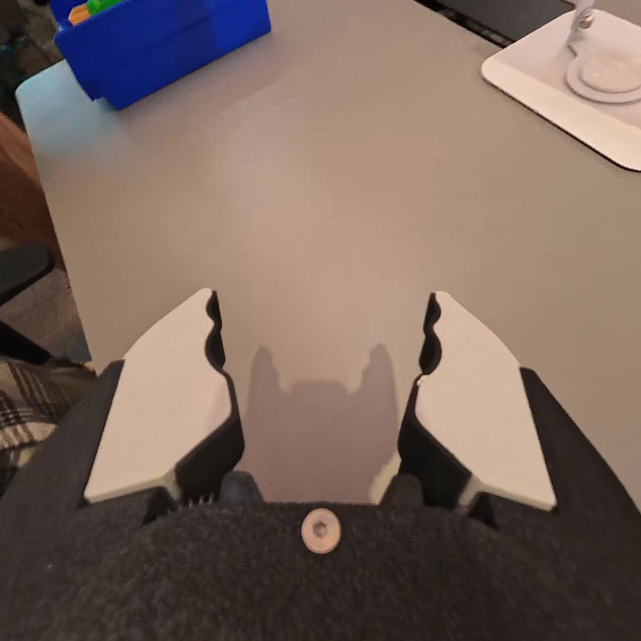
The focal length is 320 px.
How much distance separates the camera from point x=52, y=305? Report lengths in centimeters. approximately 133.4 centimeters
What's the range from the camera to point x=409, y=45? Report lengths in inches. approximately 16.0 inches
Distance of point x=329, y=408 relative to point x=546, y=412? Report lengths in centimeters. approximately 19.8 centimeters
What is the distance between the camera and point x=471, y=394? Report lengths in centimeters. approximately 7.8 centimeters
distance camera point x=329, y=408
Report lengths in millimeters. approximately 261 millimeters
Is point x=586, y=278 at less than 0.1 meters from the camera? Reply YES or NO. NO
